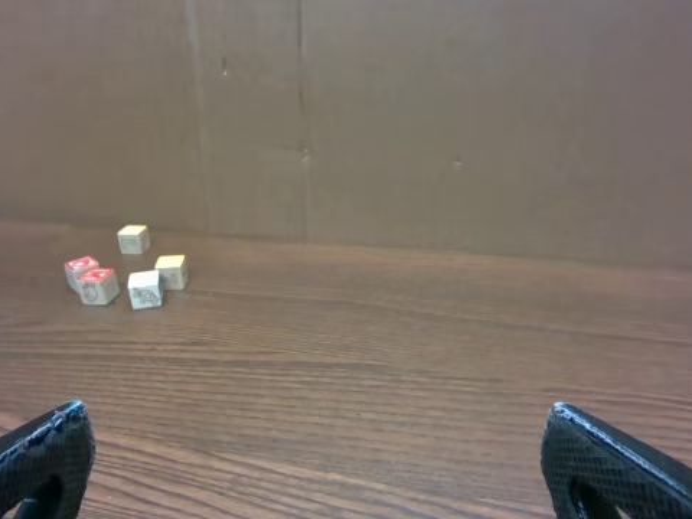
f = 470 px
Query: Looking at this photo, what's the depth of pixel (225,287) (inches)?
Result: approximately 20.9 in
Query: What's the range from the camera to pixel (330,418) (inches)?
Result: approximately 13.8 in
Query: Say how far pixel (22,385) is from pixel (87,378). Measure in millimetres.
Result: approximately 52 mm
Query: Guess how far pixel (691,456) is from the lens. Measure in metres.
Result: approximately 0.328 m
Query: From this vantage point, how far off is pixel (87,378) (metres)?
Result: approximately 0.384 m
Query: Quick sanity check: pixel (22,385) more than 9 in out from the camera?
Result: yes
